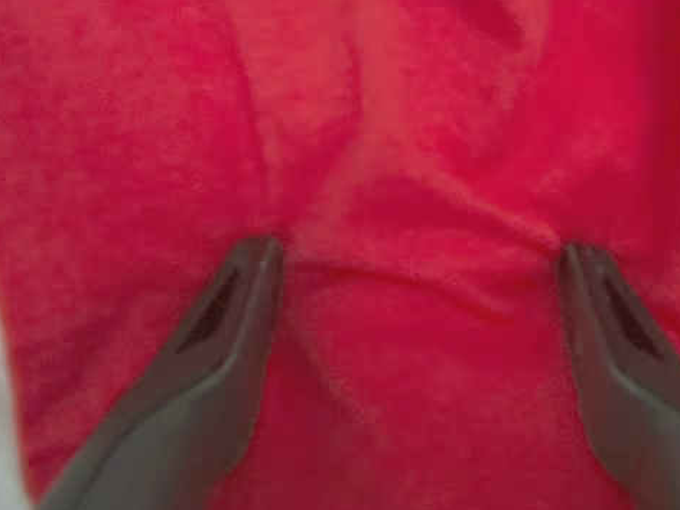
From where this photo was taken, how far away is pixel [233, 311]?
Approx. 8.6 centimetres.

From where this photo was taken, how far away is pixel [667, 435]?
Approx. 7.0 centimetres.

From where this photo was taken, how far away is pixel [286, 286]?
Approx. 9.7 centimetres.

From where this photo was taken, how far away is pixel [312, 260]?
Approx. 9.8 centimetres.

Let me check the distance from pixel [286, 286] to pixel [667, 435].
Approx. 5.1 centimetres.

